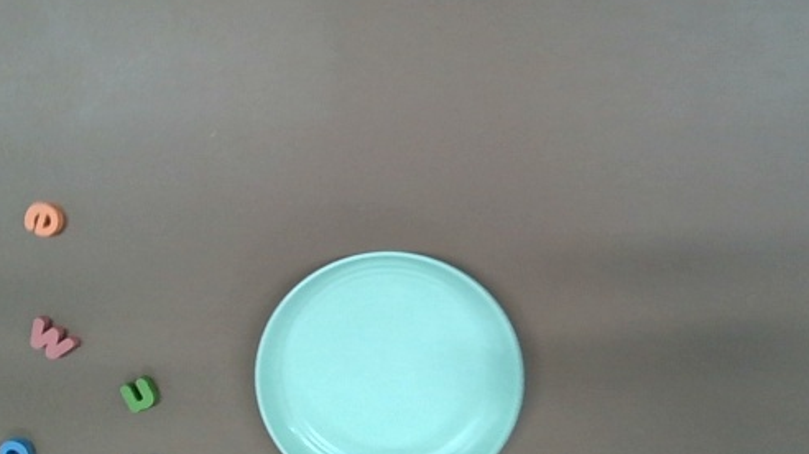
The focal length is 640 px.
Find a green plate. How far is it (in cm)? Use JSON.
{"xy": [388, 377], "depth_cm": 49.6}
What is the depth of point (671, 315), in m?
0.485
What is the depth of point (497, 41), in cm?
45.4
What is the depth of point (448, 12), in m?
0.452
